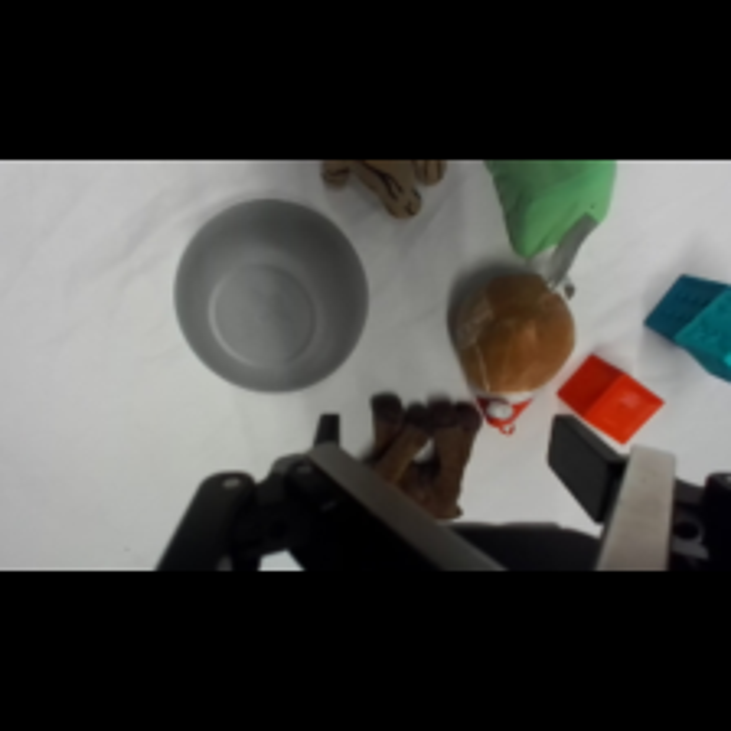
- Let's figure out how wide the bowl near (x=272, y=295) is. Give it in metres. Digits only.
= 0.152
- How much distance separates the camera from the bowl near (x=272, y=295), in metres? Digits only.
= 0.303
